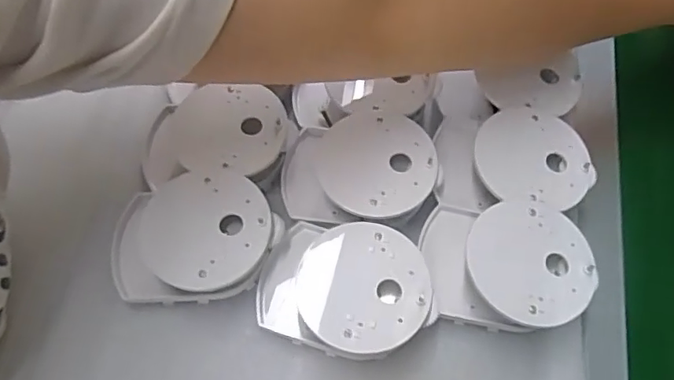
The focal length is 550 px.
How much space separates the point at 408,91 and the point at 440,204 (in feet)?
0.222

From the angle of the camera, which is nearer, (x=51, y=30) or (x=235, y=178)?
(x=51, y=30)

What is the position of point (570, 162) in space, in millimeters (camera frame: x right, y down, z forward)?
(128, -15, 300)

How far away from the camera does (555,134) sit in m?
0.306

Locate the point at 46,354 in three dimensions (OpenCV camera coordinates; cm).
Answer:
(-14.1, 8.0, 26.8)

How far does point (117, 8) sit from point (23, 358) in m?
0.181

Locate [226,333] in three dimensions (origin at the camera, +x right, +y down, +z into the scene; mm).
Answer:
(-56, 74, 281)

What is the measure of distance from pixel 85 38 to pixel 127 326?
0.508ft

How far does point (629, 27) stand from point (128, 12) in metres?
0.264

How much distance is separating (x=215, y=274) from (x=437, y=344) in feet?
0.382

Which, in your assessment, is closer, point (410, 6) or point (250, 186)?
point (410, 6)

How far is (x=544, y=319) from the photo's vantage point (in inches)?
10.12

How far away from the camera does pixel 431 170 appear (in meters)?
0.291

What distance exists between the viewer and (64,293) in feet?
0.930

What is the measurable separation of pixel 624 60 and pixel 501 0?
0.725 ft

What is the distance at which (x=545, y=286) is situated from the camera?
0.265 m

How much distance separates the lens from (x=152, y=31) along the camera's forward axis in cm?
19.0

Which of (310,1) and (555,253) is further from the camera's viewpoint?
(555,253)

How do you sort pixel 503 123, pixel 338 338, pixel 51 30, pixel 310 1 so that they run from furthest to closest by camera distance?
pixel 503 123, pixel 338 338, pixel 310 1, pixel 51 30

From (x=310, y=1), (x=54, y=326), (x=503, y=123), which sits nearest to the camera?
(x=310, y=1)

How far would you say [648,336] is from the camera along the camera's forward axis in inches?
19.54

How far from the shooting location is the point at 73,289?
285 millimetres

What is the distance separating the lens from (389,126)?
11.92 inches
